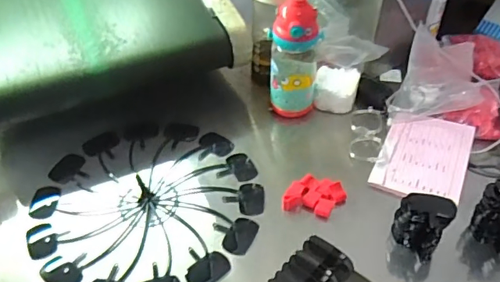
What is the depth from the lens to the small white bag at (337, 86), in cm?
80.7
